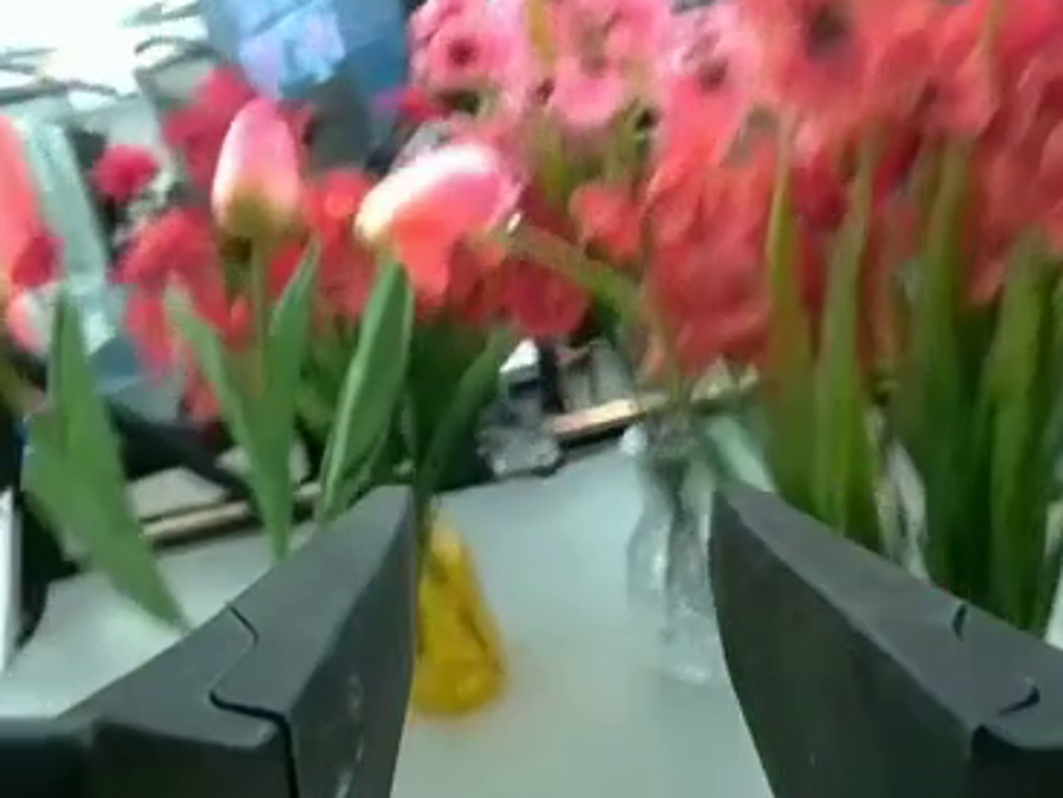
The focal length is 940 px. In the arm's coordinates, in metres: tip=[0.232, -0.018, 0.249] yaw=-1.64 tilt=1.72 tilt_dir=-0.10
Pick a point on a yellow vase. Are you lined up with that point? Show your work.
Yellow vase: at (457, 678)
Spot straight below the gripper: below the image
Offset right in the image ≈ -0.071 m
Offset up in the image ≈ 0.362 m
Image right, in the arm's axes = (cos(yaw), sin(yaw)) = (cos(-1.64), sin(-1.64)) = (-0.069, -0.998)
Image up, in the arm's axes = (-sin(yaw), cos(yaw)) = (0.998, -0.069)
Move = offset right · image right + offset up · image up = -0.071 · (-0.069, -0.998) + 0.362 · (0.998, -0.069) = (0.366, 0.046) m
New position = tip + move = (0.232, -0.018) + (0.366, 0.046) = (0.598, 0.028) m
Distance to move = √(0.366² + 0.046²) = 0.369 m
Lined up (within 0.02 m)? 0.369 ≥ 0.02, so no
